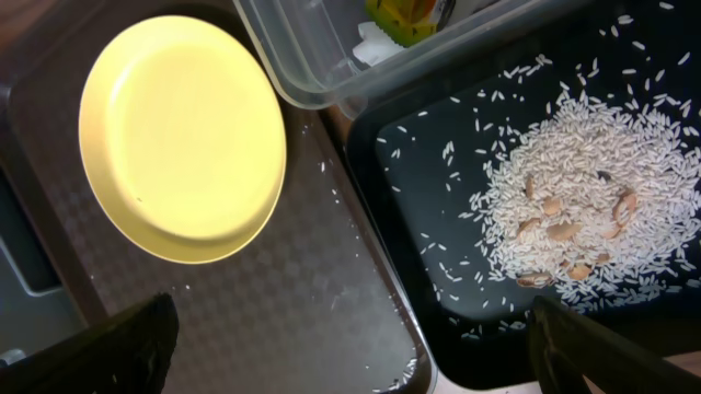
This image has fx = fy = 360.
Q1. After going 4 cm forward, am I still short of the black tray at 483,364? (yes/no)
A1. Yes.

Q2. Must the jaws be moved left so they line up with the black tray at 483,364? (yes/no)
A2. No.

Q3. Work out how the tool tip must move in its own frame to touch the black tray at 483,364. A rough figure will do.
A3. It's 0.09 m to the right, 0.14 m down and 0.10 m forward.

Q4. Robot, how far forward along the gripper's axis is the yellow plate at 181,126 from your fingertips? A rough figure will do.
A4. 0.21 m along the approach axis.

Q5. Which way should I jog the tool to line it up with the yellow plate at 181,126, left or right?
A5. Left, as far as I can tell.

